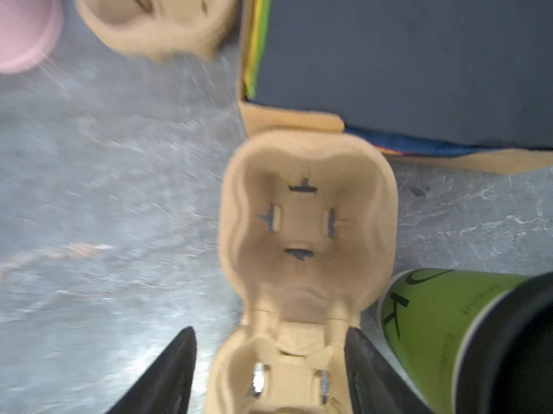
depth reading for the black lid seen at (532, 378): 0.067 metres
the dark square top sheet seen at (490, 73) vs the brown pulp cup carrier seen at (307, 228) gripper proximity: the brown pulp cup carrier
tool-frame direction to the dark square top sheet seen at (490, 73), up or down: up
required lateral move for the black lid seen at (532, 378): right
